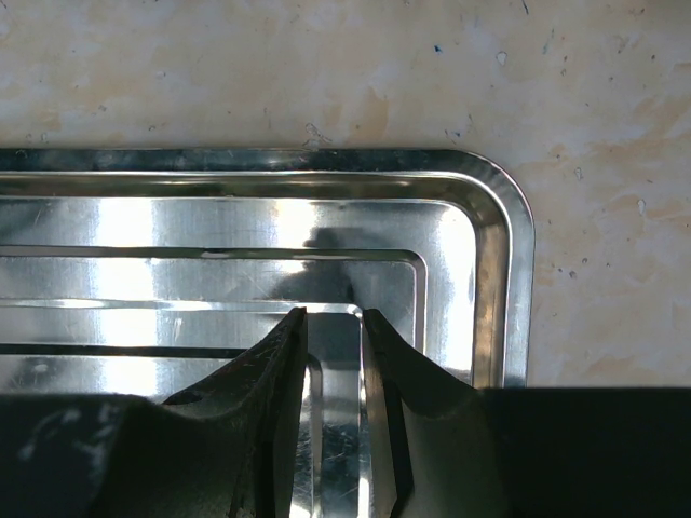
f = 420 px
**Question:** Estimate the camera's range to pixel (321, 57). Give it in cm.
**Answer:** 17.1

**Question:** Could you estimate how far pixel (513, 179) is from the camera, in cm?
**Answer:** 17.4

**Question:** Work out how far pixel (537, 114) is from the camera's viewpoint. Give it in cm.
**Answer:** 17.1

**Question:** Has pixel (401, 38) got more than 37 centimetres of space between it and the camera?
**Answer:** No

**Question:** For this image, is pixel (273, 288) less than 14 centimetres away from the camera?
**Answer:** No

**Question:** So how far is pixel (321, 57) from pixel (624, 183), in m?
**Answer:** 0.135

